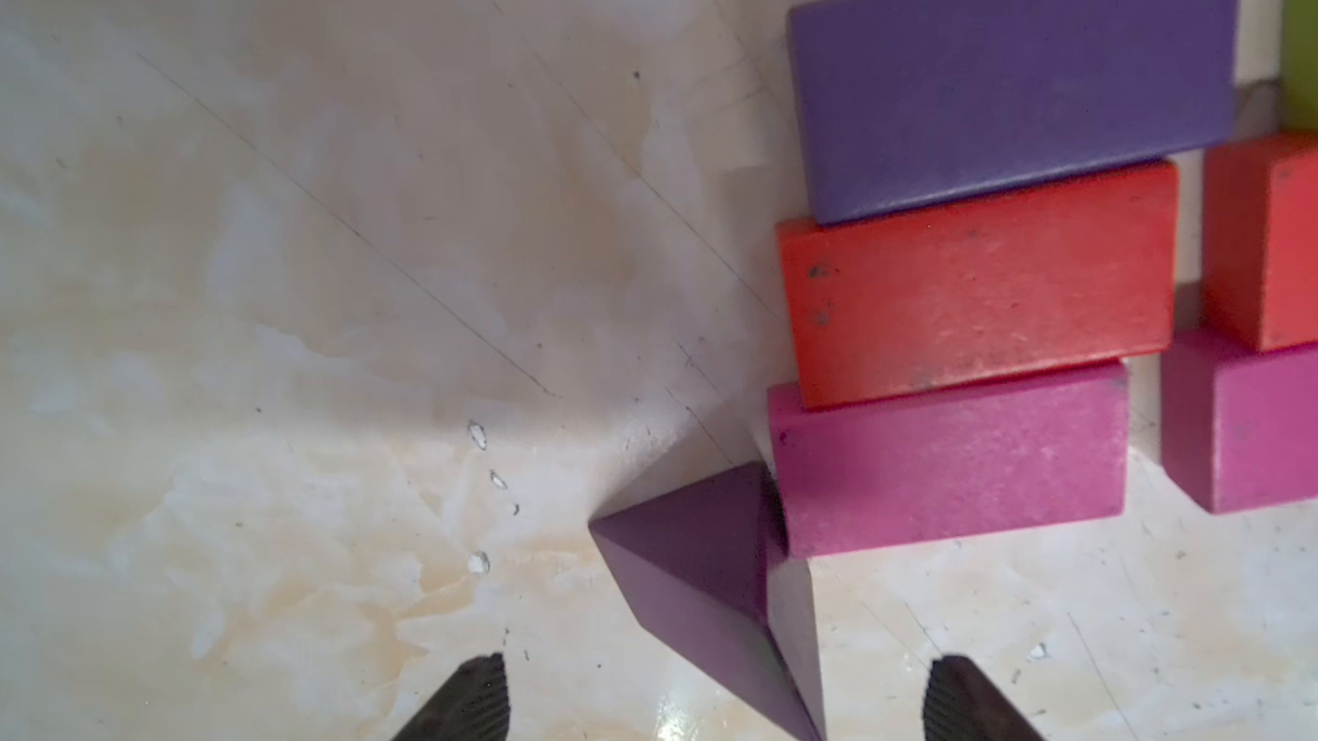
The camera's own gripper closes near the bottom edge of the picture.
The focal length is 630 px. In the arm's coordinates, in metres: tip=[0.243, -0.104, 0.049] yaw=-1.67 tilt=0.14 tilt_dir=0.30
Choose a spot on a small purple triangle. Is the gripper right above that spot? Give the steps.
Small purple triangle: at (709, 578)
Going straight down, the gripper lands at: (708, 637)
Error right in the picture ≈ 0.000 m
Error up in the picture ≈ 0.010 m
Picture right, in the arm's axes = (cos(yaw), sin(yaw)) = (cos(-1.67), sin(-1.67)) = (-0.099, -0.995)
Picture up, in the arm's axes = (-sin(yaw), cos(yaw)) = (0.995, -0.099)
Move = error right · picture right + error up · picture up = 0.000 · (-0.099, -0.995) + 0.010 · (0.995, -0.099) = (0.010, -0.001) m
Target = tip + move = (0.243, -0.104) + (0.010, -0.001) = (0.253, -0.105) m
Distance to move = √(0.010² + (-0.001)²) = 0.010 m
Lined up (within 0.02 m)? 0.010 < 0.02, so yes
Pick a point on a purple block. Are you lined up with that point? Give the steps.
Purple block: at (1038, 65)
Going straight down, the gripper lands at: (708, 637)
Error right in the picture ≈ 0.047 m
Error up in the picture ≈ 0.085 m
Picture right, in the arm's axes = (cos(yaw), sin(yaw)) = (cos(-1.67), sin(-1.67)) = (-0.099, -0.995)
Picture up, in the arm's axes = (-sin(yaw), cos(yaw)) = (0.995, -0.099)
Move = error right · picture right + error up · picture up = 0.047 · (-0.099, -0.995) + 0.085 · (0.995, -0.099) = (0.080, -0.055) m
Target = tip + move = (0.243, -0.104) + (0.080, -0.055) = (0.323, -0.159) m
Distance to move = √(0.080² + (-0.055)²) = 0.097 m
Lined up (within 0.02 m)? 0.097 ≥ 0.02, so no
